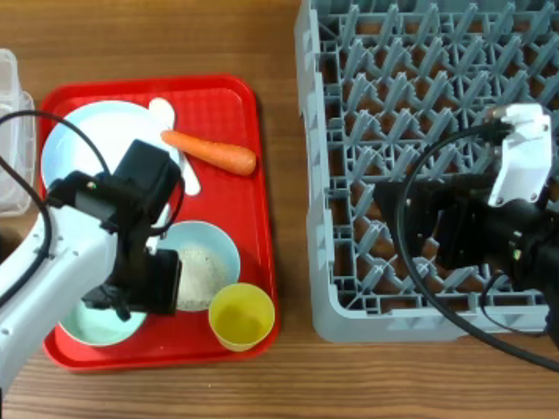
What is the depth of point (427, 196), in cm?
56.2
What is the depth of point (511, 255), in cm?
55.1
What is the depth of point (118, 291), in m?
0.725
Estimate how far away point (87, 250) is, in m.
0.545
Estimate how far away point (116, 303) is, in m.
0.757
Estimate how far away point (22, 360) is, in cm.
50.3
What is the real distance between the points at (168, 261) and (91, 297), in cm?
9.0
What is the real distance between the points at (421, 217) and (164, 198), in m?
0.245
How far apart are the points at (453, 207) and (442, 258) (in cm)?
4.3
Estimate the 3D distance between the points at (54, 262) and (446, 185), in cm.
31.0
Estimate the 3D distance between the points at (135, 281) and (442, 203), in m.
0.300
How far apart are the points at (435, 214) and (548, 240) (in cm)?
8.6
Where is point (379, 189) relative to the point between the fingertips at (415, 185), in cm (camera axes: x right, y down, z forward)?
-4.1, 0.7, -3.2
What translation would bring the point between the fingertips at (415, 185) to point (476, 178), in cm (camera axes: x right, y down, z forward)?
5.6, -0.7, -0.2
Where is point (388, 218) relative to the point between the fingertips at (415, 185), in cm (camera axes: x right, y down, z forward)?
-3.6, 3.4, -4.4
